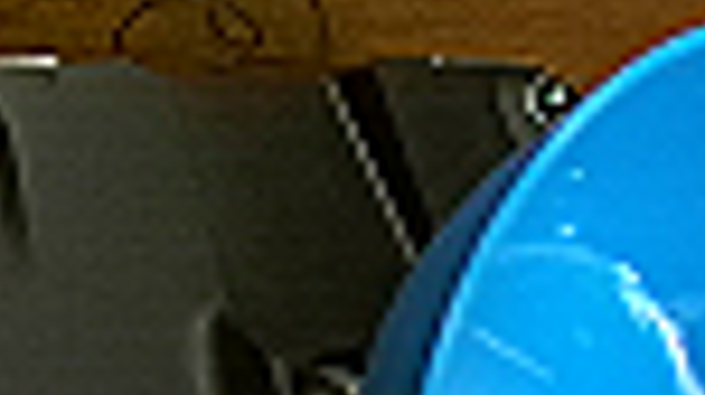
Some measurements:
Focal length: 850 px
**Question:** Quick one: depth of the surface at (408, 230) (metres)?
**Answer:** The depth is 0.696m.

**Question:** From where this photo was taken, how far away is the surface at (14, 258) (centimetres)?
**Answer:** Depth: 49.3cm.

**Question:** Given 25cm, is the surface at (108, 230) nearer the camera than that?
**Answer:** No.

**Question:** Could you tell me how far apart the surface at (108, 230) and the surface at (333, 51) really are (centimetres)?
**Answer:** The distance is about 50.6cm.

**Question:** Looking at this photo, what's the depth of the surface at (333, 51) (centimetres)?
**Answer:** The surface at (333, 51) sits about 98.0cm away.

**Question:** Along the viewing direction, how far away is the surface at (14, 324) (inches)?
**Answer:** Approximately 18.8in.

